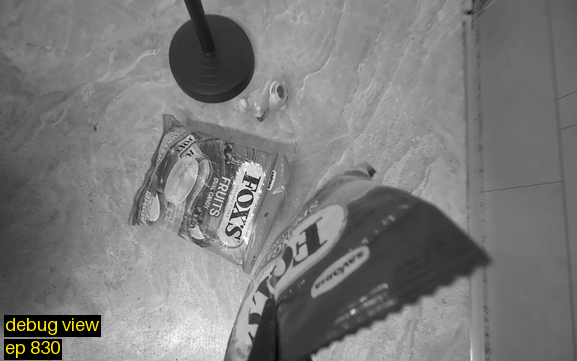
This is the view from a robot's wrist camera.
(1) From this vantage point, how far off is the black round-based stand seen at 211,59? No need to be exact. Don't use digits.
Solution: Eleven inches.
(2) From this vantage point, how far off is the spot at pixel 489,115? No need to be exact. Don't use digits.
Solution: Thirteen inches.
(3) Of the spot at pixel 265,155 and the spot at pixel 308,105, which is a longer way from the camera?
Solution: The spot at pixel 308,105.
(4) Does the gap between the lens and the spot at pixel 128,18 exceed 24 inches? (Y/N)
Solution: N.
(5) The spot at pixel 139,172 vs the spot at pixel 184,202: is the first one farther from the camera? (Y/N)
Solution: Y.
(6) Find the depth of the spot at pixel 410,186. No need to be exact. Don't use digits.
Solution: Eleven inches.
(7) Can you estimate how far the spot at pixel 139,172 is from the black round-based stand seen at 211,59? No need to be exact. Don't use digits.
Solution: Seven inches.
